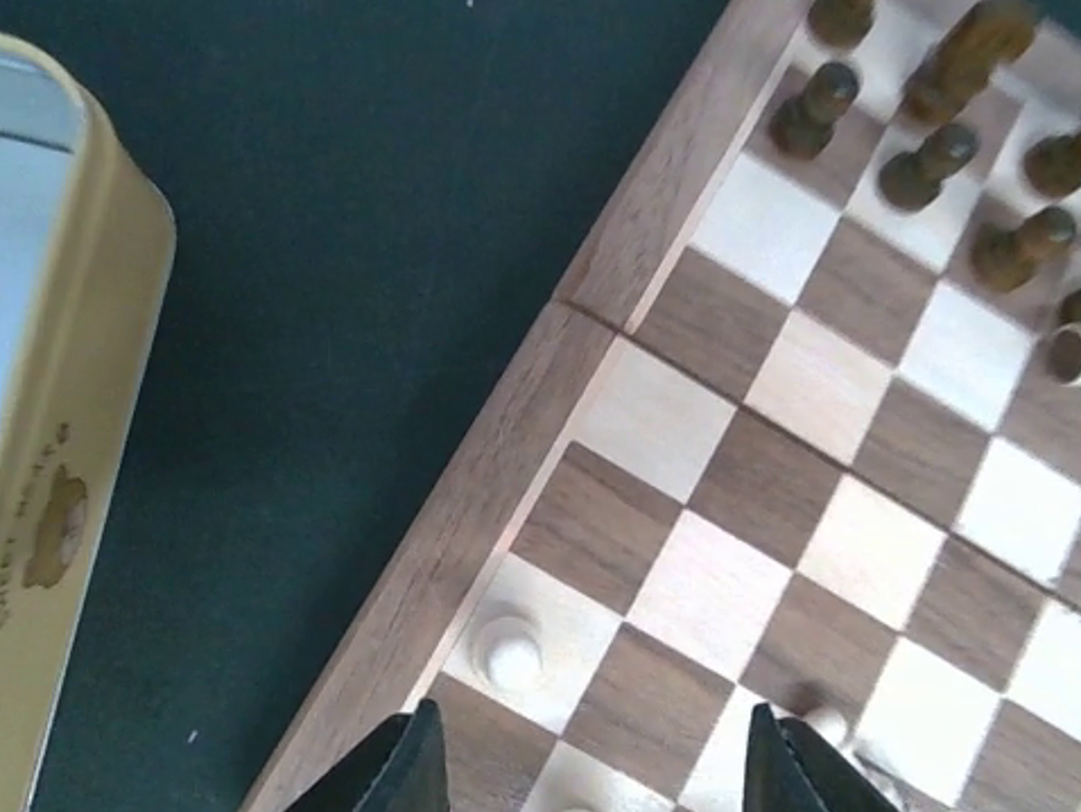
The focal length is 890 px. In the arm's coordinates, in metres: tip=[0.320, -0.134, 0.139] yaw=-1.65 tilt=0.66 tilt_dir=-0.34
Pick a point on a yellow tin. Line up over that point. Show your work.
Yellow tin: pixel (19, 236)
Spot straight below the gripper: (511, 691)
Gap right in the picture ≈ -0.121 m
Gap up in the picture ≈ 0.105 m
Picture right, in the arm's axes = (cos(yaw), sin(yaw)) = (cos(-1.65), sin(-1.65)) = (-0.079, -0.997)
Picture up, in the arm's axes = (-sin(yaw), cos(yaw)) = (0.997, -0.079)
Move = gap right · picture right + gap up · picture up = -0.121 · (-0.079, -0.997) + 0.105 · (0.997, -0.079) = (0.114, 0.112) m
New position = tip + move = (0.320, -0.134) + (0.114, 0.112) = (0.434, -0.022) m
Length of the move = √(0.114² + 0.112²) = 0.160 m
Lined up to begin with (within 0.02 m)? 0.160 ≥ 0.02, so no
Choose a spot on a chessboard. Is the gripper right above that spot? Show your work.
Chessboard: pixel (779, 467)
Spot straight below the gripper: (511, 691)
Gap right in the picture ≈ 0.062 m
Gap up in the picture ≈ 0.052 m
Picture right, in the arm's axes = (cos(yaw), sin(yaw)) = (cos(-1.65), sin(-1.65)) = (-0.079, -0.997)
Picture up, in the arm's axes = (-sin(yaw), cos(yaw)) = (0.997, -0.079)
Move = gap right · picture right + gap up · picture up = 0.062 · (-0.079, -0.997) + 0.052 · (0.997, -0.079) = (0.047, -0.066) m
New position = tip + move = (0.320, -0.134) + (0.047, -0.066) = (0.367, -0.200) m
Length of the move = √(0.047² + (-0.066)²) = 0.081 m
Lined up (within 0.02 m)? 0.081 ≥ 0.02, so no
